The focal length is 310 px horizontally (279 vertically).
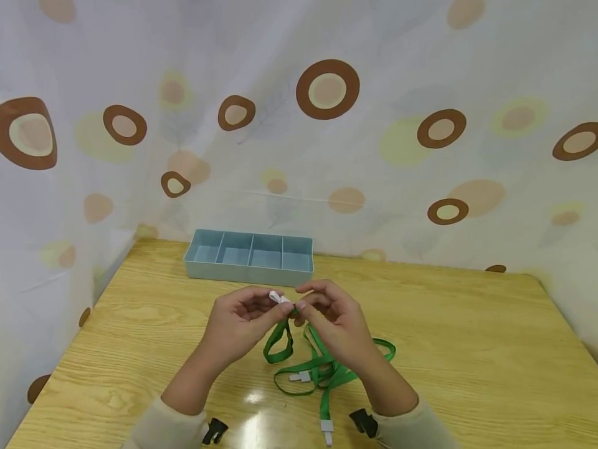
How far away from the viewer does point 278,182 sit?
2.120 ft

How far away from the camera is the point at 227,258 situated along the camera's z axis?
755 millimetres

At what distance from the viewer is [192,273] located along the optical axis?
674 millimetres

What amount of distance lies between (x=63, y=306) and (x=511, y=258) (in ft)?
3.085

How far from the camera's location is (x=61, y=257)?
18.03 inches

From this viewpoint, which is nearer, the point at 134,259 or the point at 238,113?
the point at 238,113

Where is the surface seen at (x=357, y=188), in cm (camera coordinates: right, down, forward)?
(11.8, -8.0, 65.1)

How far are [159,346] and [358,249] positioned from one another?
496 millimetres

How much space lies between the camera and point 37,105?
0.355 metres

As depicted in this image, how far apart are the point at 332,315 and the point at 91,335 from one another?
1.568 feet

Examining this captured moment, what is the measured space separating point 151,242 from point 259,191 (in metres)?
0.349

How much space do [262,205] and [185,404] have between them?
17.50 inches

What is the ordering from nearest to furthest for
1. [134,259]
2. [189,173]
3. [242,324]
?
1. [242,324]
2. [189,173]
3. [134,259]

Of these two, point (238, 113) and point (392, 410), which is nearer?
point (392, 410)

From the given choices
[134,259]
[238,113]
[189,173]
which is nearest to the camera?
[238,113]

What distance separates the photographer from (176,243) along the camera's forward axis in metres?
0.785

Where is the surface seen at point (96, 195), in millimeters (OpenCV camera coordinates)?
(-390, -62, 550)

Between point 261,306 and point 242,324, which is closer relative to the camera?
point 242,324

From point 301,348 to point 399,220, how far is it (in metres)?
0.365

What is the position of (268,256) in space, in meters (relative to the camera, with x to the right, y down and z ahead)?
(-0.077, 0.089, 0.770)

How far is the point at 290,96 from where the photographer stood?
1.729 feet

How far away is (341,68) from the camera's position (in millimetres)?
494

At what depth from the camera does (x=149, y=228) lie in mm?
728
